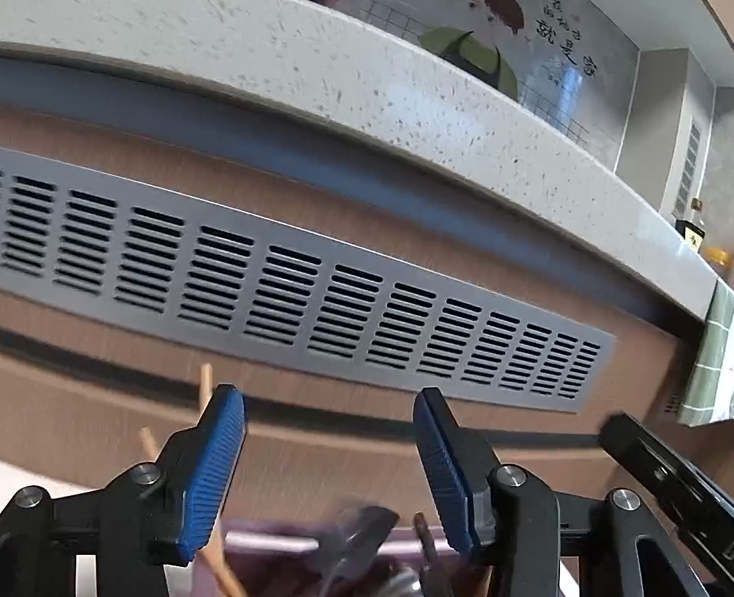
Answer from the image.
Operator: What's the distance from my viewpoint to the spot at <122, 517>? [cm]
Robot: 6.0 cm or so.
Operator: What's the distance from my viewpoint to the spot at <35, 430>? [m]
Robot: Approximately 0.200 m.
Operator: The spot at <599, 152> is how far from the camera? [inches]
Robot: I'd say 37.4 in.
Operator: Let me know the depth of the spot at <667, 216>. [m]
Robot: Estimated at 0.848 m.
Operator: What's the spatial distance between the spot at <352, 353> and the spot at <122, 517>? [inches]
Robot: Close to 7.5 in.
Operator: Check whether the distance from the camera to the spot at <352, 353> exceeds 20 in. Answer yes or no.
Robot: no
